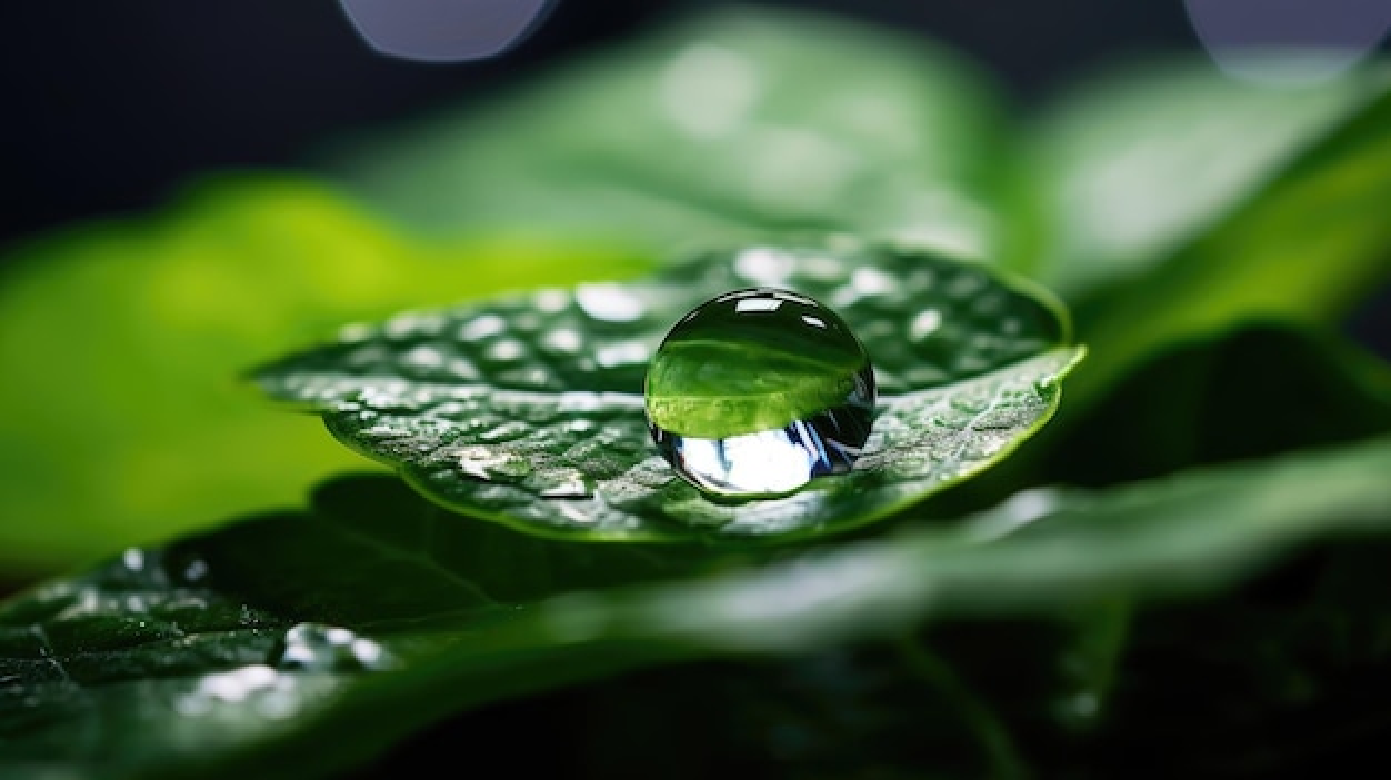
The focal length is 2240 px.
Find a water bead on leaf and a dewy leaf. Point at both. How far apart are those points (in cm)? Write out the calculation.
Water bead on leaf: pixel (761, 394), depth ~ 5.8 cm
Dewy leaf: pixel (596, 347), depth ~ 6.3 cm
Gap in the image plane ~ 0.5 cm
Depth gap = 6.3 - 5.8 = 0.5 cm
Distance = sqrt(gap in the image plane**2 + depth gap**2) = sqrt(0.5**2 + 0.5**2) = 0.7 cm
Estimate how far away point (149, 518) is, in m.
0.079
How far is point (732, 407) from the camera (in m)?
0.058
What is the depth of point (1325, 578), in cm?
5.5
